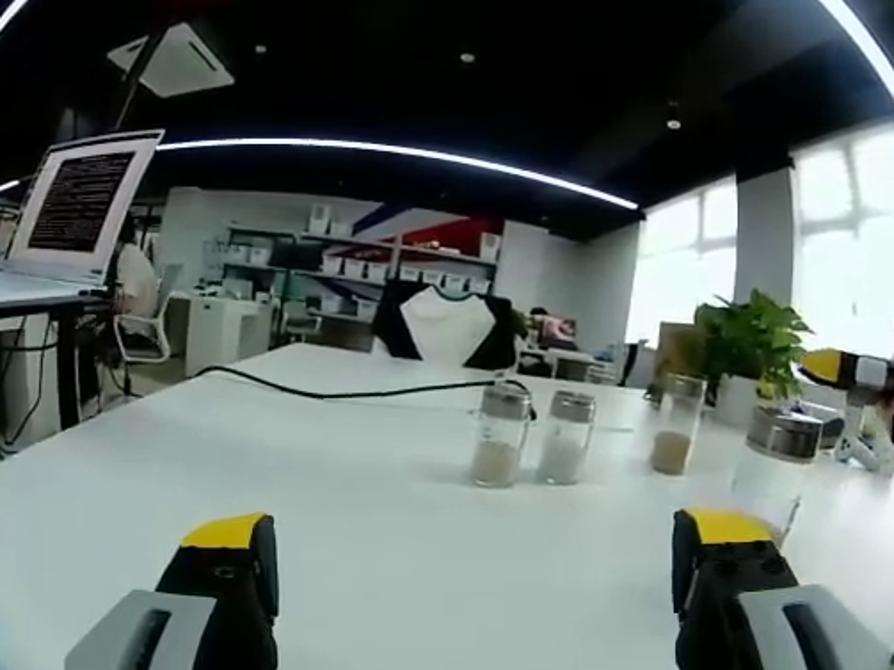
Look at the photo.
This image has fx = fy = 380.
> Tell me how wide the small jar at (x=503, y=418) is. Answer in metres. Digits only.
0.04
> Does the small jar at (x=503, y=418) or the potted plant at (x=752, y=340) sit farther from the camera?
potted plant
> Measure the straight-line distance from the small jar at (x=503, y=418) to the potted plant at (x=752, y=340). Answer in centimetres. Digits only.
83
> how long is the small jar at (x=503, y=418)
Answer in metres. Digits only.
0.09
